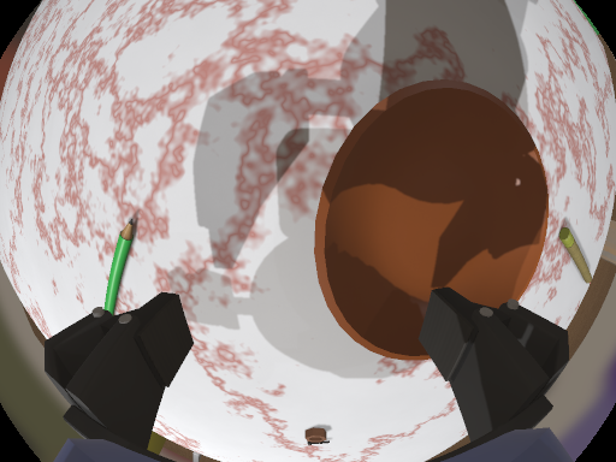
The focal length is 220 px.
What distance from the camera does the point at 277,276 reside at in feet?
0.303

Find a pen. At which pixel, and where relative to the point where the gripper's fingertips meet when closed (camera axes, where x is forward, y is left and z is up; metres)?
(118, 266), offset (0.016, 0.104, 0.014)

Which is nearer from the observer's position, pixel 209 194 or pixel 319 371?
pixel 209 194

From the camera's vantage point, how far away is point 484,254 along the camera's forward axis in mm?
82

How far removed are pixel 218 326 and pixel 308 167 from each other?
91 millimetres

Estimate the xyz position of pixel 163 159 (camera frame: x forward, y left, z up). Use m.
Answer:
(0.081, 0.066, 0.032)

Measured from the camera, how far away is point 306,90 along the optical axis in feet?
0.239

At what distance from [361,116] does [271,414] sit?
0.643 ft

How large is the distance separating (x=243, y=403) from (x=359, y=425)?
9.5cm

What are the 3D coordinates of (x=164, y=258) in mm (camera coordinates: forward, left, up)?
(93, 72, -14)

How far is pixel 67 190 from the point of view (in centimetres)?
8.6

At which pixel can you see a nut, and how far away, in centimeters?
[315, 432], 12.3 centimeters

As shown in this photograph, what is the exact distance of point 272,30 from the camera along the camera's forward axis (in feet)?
0.214

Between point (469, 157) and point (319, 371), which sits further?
point (319, 371)

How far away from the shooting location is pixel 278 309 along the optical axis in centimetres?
9.7

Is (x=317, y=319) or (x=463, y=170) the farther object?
(x=317, y=319)

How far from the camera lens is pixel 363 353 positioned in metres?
0.103

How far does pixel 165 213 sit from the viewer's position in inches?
3.44

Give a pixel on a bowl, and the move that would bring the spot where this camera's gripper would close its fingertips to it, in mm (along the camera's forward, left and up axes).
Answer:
(428, 212), offset (7, -49, 41)

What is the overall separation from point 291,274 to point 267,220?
25mm
